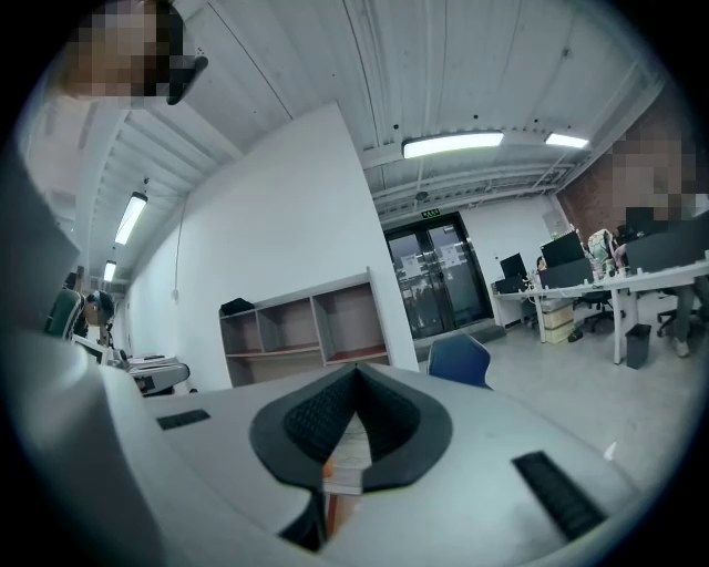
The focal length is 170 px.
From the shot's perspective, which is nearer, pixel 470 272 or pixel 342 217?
pixel 342 217

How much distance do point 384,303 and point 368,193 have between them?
1.856 ft

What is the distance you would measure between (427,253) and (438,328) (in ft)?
5.108

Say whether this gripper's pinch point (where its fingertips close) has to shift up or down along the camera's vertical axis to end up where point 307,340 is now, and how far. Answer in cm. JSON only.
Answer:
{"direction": "down", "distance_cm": 26.3}

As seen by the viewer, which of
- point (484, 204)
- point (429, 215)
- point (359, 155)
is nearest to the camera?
point (359, 155)

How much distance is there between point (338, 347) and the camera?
0.740 meters

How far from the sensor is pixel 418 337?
10.170ft

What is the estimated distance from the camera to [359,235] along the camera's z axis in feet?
2.560

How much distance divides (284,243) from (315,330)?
19.66 inches

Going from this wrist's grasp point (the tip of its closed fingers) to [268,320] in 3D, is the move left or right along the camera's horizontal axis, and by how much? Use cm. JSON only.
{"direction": "left", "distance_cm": 44.2}

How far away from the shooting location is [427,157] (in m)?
1.866

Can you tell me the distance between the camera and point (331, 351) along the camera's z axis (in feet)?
2.218

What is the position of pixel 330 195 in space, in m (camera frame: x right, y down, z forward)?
(-0.148, -0.448, 0.846)

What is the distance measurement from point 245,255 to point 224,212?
20.53 inches

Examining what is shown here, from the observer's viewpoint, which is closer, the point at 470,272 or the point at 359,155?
the point at 359,155

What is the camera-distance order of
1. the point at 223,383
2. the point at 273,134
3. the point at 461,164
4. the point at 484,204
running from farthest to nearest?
the point at 484,204 → the point at 461,164 → the point at 273,134 → the point at 223,383

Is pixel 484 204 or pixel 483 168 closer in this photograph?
pixel 483 168

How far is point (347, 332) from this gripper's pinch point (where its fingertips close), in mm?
671

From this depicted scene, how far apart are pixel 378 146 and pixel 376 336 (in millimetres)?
2002

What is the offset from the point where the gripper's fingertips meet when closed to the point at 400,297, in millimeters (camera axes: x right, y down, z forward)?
(192, 34, 598)

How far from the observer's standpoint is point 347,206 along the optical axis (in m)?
0.816

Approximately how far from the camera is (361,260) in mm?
761

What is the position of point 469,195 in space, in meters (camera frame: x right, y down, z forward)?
(2.256, -1.664, 2.793)

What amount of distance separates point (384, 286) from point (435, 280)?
286.9cm

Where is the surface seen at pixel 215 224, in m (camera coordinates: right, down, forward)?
(-1.137, -0.425, 1.051)

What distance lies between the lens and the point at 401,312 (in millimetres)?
693

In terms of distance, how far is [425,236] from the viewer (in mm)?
3344
